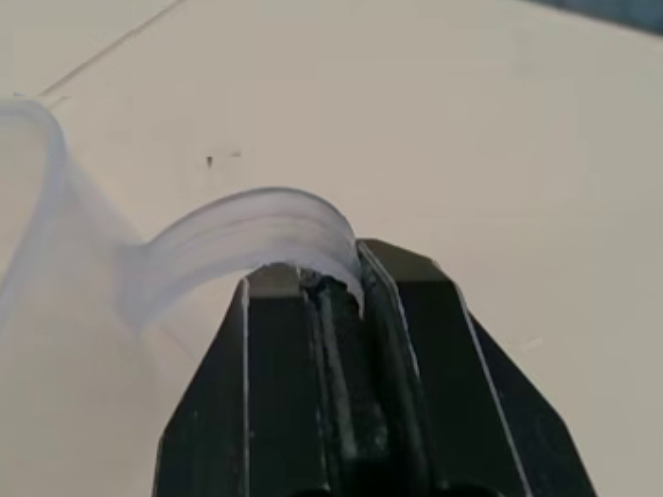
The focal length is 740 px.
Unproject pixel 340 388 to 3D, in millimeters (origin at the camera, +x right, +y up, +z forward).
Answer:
(1, -13, 67)

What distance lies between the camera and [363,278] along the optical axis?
81mm

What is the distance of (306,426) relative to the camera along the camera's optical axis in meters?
0.061

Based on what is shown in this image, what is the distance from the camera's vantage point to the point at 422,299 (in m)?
0.073

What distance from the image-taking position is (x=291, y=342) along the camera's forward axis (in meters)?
0.068

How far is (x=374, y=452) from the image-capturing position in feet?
0.203

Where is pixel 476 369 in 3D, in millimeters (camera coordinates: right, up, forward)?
(13, -11, 67)

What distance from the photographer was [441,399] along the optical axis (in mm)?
64

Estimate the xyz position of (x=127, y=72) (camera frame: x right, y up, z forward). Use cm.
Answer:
(-8.6, 7.4, 31.0)

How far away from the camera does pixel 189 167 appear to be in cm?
24.8

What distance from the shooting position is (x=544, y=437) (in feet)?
0.210

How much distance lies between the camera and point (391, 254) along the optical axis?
0.085m
